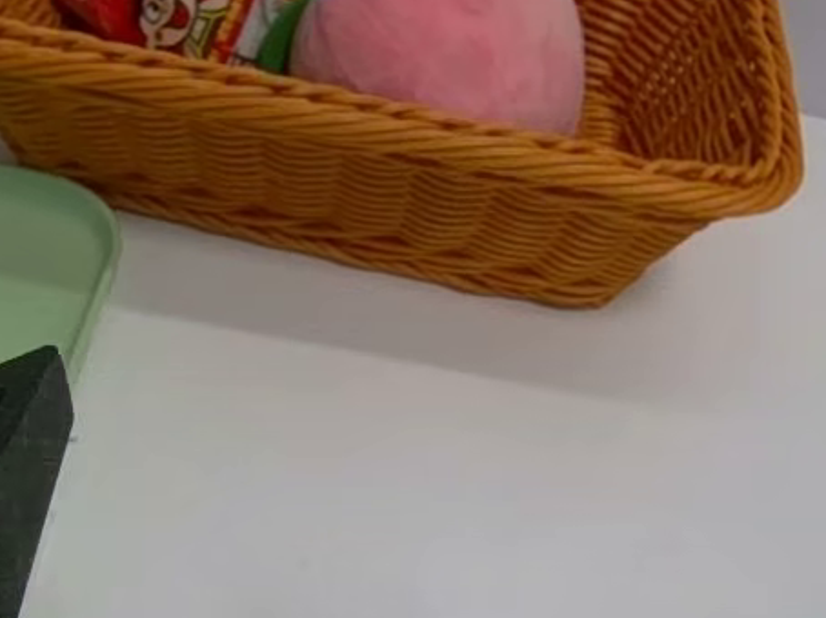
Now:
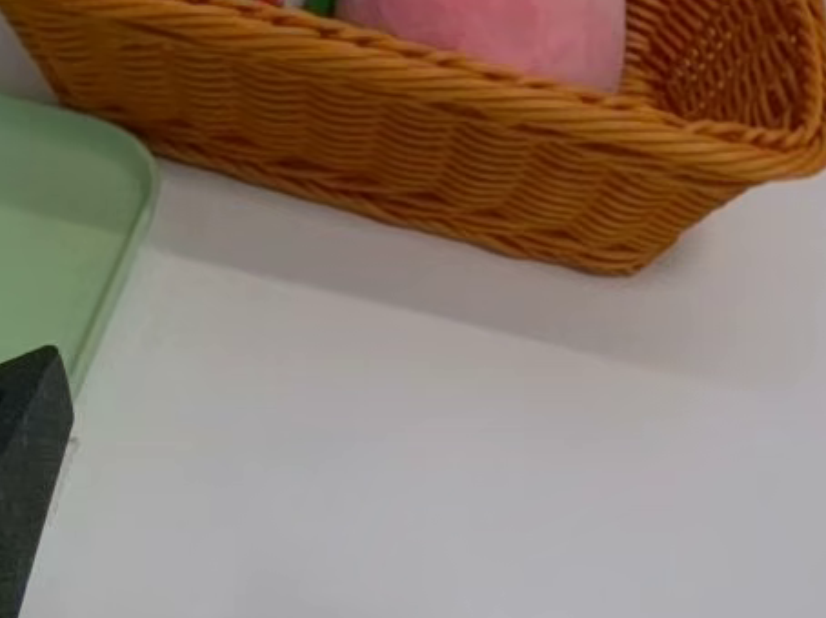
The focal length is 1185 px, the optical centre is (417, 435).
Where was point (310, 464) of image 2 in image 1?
[281, 522]
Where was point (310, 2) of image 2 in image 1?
[264, 52]
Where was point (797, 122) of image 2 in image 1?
[757, 155]
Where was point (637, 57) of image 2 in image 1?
[599, 82]
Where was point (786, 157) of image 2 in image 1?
[747, 192]
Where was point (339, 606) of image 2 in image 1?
out of view
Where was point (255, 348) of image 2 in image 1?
[223, 404]
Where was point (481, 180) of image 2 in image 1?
[443, 224]
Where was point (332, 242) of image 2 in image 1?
[297, 290]
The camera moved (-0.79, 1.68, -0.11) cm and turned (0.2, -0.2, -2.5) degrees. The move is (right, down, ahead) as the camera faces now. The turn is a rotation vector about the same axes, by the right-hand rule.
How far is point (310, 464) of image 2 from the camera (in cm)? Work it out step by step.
Match in image 1: (281, 522)
Lens distortion: small
Without the rotation = (281, 522) rotated by (-0.2, 0.2, 2.5) degrees = (281, 520)
Parallax in y = 520 − 464 = 56 px
Pixels from centre = 520 − 435 = 85 px
Depth = (focal length × move down − pixels from centre × move ahead) / parallax = (1185 × 1.68 − 85 × (-0.11)) / 56 = (1990.8 − (-9.35)) / 56 = 2000.15 / 56 = 35.7 cm
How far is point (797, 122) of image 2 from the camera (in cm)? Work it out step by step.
Match in image 1: (757, 155)
Lens distortion: small
Without the rotation = (757, 155) rotated by (-0.2, 0.2, 2.5) degrees = (773, 174)
Parallax in y = 174 − 122 = 52 px
Pixels from centre = 174 − 435 = -261 px
Depth = (focal length × move down − pixels from centre × move ahead) / parallax = (1185 × 1.68 − (-261) × (-0.11)) / 52 = (1990.8 − 28.71) / 52 = 1962.09 / 52 = 37.7 cm
